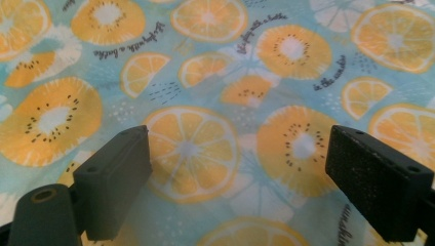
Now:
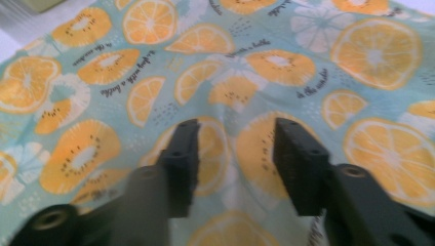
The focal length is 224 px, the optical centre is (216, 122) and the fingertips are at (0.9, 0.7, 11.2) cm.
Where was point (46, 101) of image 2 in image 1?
[25, 52]
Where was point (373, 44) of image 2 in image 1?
[394, 29]
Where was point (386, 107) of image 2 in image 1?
[413, 90]
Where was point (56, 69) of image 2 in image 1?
[46, 16]
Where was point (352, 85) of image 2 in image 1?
[374, 70]
